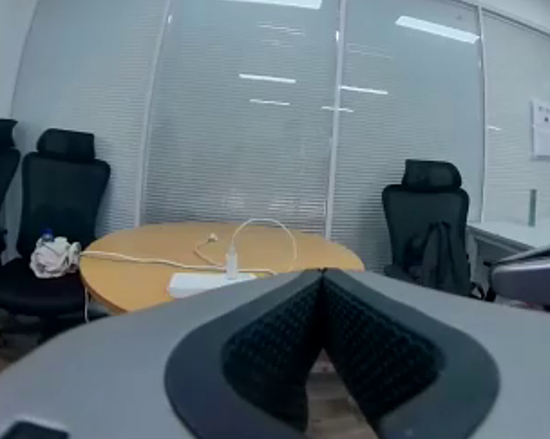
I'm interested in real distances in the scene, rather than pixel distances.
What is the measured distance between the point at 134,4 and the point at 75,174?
1091 mm

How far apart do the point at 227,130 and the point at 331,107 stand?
24.19 inches

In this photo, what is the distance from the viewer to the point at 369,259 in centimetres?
162.1

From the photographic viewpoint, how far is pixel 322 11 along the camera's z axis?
1293mm

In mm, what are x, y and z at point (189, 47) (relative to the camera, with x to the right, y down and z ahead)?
(-537, -956, 1354)

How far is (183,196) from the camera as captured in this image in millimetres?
1540

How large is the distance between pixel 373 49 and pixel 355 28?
180mm

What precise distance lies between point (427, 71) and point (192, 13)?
153.9cm

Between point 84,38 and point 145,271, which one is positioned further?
point 84,38

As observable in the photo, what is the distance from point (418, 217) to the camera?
1.319 metres

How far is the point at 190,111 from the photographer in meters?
1.436

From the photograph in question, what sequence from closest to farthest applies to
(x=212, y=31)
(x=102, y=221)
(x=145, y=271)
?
1. (x=145, y=271)
2. (x=212, y=31)
3. (x=102, y=221)

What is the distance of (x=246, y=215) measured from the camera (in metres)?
1.563

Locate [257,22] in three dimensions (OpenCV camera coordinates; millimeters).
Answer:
(-138, -1129, 1316)

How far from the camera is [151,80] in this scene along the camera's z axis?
1.389m

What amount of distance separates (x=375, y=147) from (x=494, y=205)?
1012mm

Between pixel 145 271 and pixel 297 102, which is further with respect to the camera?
pixel 297 102

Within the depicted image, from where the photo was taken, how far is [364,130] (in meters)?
1.455

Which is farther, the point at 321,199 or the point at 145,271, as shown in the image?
the point at 321,199

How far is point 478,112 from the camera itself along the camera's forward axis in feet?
4.672

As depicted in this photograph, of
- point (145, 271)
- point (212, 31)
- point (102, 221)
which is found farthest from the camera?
point (102, 221)

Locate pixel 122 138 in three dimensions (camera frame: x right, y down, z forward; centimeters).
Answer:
(-90.5, -42.6, 147.4)

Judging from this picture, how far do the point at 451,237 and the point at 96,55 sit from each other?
7.460ft
